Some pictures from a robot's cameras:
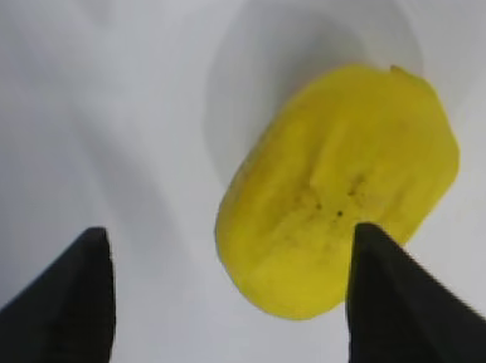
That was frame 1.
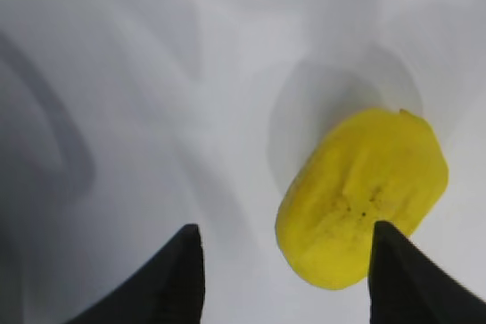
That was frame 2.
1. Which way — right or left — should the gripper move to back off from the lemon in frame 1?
left
